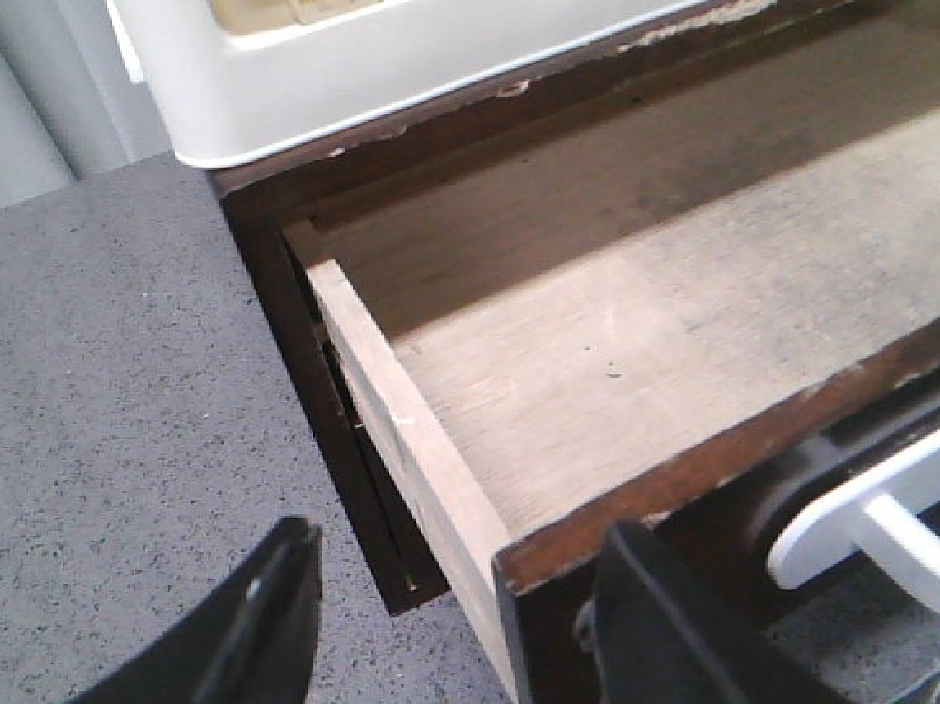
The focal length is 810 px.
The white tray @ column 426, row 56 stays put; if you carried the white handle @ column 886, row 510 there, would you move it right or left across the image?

Left.

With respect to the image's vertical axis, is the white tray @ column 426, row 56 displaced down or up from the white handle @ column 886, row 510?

Up.

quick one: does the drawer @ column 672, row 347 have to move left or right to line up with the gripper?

Left.

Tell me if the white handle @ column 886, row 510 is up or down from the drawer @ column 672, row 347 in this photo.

Down.

